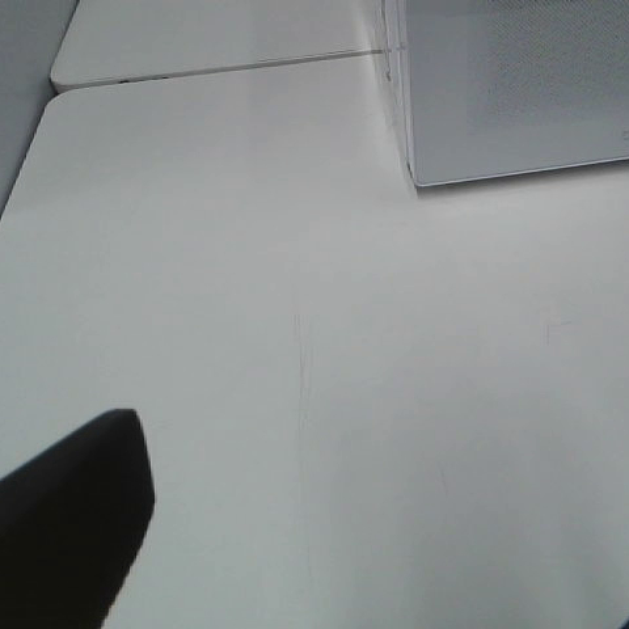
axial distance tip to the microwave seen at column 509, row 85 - 0.375 metres
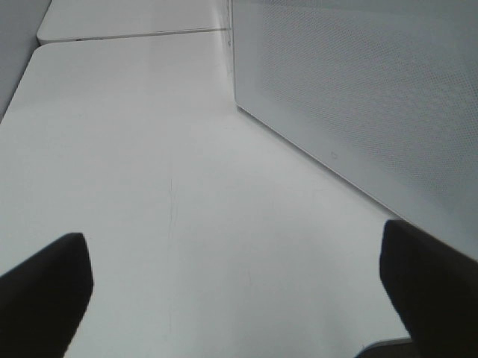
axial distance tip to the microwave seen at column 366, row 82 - 0.247 metres
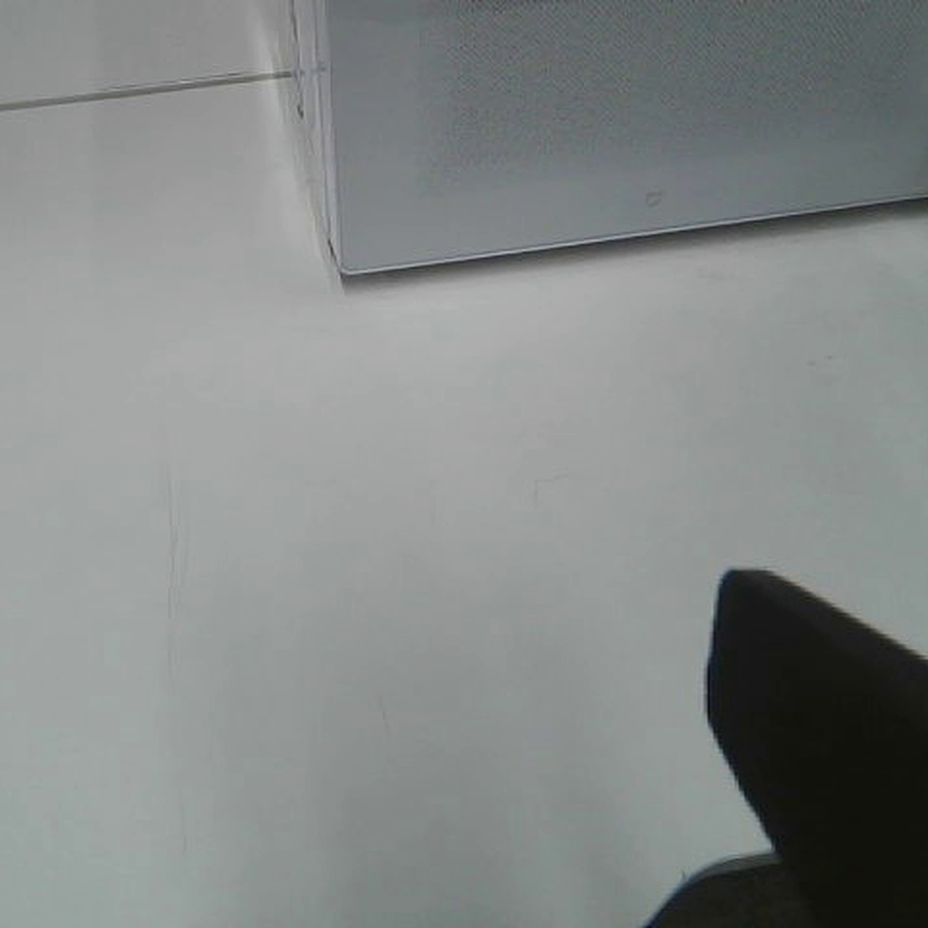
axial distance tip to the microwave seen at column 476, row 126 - 0.374 metres
